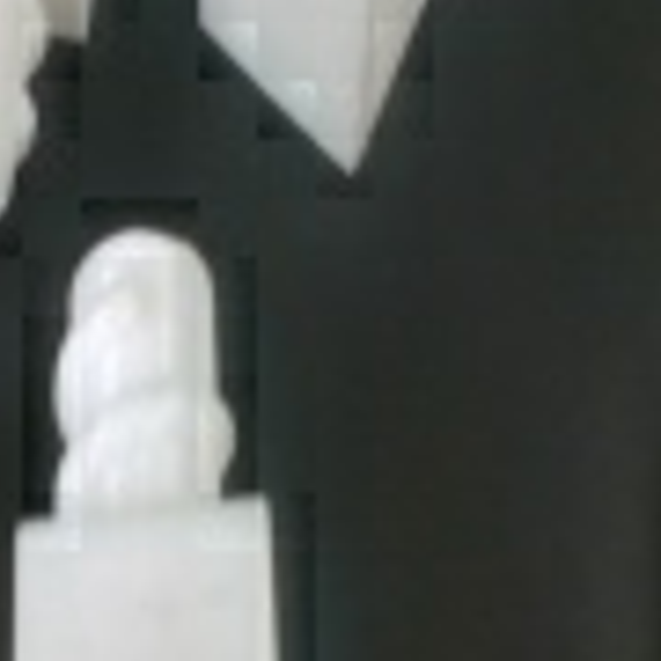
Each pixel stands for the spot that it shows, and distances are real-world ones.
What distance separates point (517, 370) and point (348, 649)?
0.036m

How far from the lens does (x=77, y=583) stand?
0.429ft

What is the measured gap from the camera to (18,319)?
173mm

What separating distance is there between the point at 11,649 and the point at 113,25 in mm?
62

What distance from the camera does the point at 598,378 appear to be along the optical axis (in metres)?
0.178

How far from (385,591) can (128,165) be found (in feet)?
0.184

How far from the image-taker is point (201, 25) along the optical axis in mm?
190

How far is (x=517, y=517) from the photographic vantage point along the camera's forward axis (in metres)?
0.171

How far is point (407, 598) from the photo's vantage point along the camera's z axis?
166mm

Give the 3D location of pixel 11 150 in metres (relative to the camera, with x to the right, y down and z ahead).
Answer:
(-0.046, -0.015, 0.164)

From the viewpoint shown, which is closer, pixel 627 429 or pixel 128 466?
pixel 128 466

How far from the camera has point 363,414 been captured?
0.174 meters

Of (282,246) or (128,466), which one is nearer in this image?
(128,466)

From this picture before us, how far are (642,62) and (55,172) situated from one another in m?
0.095

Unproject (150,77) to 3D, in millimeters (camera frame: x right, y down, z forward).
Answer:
(-29, -23, 187)

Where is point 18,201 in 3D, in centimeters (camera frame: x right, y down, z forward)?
(-4.9, -1.1, 17.9)

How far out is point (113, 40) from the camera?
189mm

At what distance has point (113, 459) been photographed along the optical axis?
14.1cm

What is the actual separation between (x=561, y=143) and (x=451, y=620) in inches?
1.97

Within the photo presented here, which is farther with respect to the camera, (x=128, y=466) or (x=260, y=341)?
(x=260, y=341)
